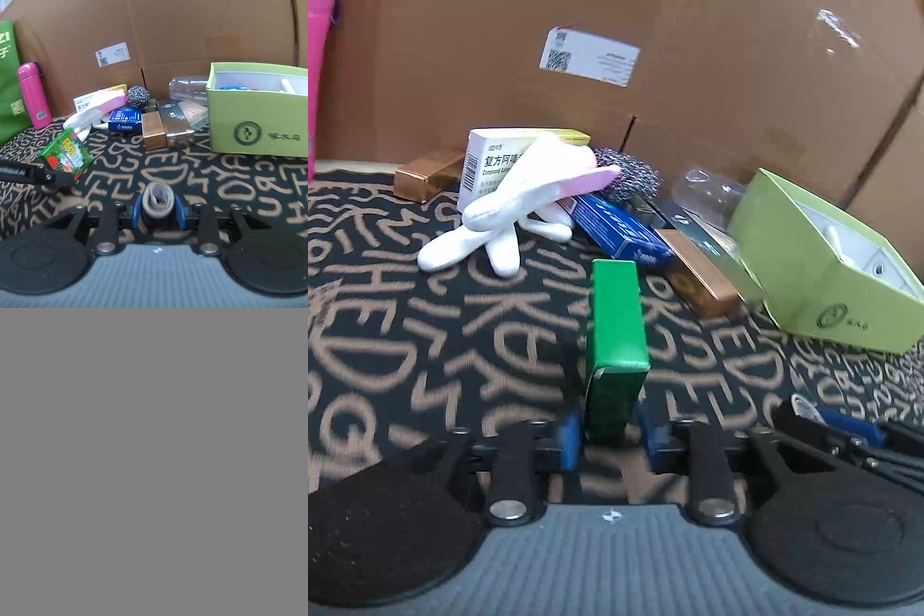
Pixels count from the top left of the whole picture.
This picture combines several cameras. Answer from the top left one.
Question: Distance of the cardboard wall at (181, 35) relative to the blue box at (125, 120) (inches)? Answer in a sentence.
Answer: I'd say 7.9 inches.

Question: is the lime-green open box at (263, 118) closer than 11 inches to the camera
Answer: Yep.

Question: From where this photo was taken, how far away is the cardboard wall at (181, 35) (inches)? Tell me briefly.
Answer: Approximately 11.2 inches.

